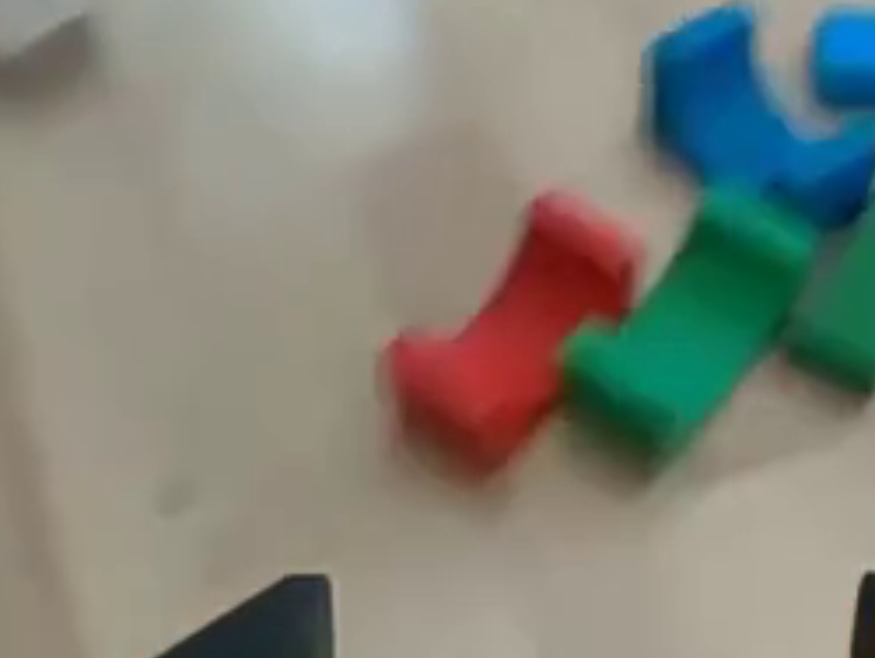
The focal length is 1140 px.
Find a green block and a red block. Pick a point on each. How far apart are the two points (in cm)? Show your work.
Green block: at (659, 365), depth ≈ 26.4 cm
Red block: at (474, 379), depth ≈ 25.4 cm
Difference in the image plane ≈ 4.3 cm
Depth difference = 26.4 - 25.4 = 1.0 cm
Total distance = √(difference in the image plane² + depth difference²) = √(4.3² + 1.0²) = 4.4 cm
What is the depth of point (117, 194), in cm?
31.9
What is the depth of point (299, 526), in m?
0.27
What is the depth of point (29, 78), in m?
0.34
